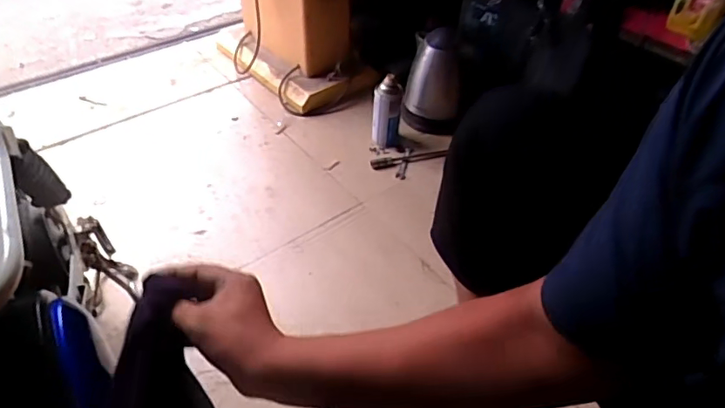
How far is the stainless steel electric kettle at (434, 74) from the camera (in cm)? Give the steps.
Edges: (442, 27), (425, 133)
Physical size ≈ 26.8 cm
Apparent size = √((442 - 425)² + (133 - 27)²) = 107 px
Focal length ≈ 510 px
Distance = focal length · physical size / apparent size = 510 · 26.8 / 107 = 127.7 cm
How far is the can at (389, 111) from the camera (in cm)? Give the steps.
Edges: (390, 73), (382, 149)
Physical size ≈ 18.2 cm
Apparent size = √((390 - 382)² + (149 - 73)²) = 76 px
Distance = focal length · physical size / apparent size = 510 · 18.2 / 76 = 122.1 cm
